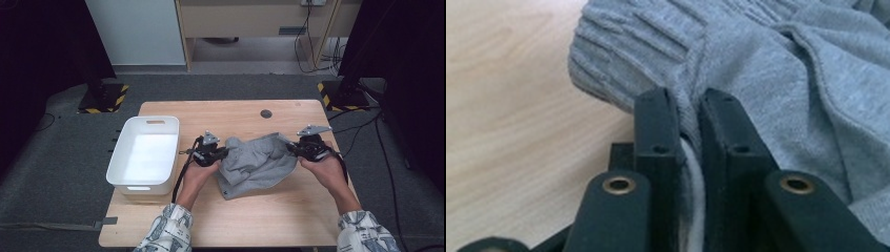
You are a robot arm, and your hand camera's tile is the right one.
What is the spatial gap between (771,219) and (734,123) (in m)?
0.027

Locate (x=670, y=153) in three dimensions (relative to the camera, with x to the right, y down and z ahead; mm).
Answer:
(0, 5, 80)

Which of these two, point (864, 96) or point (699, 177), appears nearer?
point (699, 177)

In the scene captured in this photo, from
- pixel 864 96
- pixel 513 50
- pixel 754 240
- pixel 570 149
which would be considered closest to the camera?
pixel 754 240

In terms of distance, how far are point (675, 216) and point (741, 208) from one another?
1.3 centimetres

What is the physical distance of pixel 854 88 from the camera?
0.419 feet

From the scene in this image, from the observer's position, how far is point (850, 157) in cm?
11.9

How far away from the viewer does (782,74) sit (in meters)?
0.123

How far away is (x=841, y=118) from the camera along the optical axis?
0.383ft

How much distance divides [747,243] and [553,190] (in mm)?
108

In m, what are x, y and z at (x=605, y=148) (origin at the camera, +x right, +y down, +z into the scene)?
(-0.029, 0.010, 0.184)

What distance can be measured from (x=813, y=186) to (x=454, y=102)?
0.170 m

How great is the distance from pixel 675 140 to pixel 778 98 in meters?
0.047

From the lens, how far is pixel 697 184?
0.305ft

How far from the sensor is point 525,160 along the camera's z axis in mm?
174

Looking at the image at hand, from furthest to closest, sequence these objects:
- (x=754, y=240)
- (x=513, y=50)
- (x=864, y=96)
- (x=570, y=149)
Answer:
(x=513, y=50) → (x=570, y=149) → (x=864, y=96) → (x=754, y=240)

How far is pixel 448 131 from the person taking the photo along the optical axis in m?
0.175

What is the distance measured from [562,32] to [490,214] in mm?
107

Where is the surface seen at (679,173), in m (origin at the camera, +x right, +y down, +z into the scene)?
(0.002, 0.010, 0.086)

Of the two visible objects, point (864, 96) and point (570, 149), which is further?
point (570, 149)

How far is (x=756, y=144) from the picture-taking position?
0.275 feet

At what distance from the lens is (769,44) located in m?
0.128

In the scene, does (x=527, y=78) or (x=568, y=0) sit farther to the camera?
(x=568, y=0)
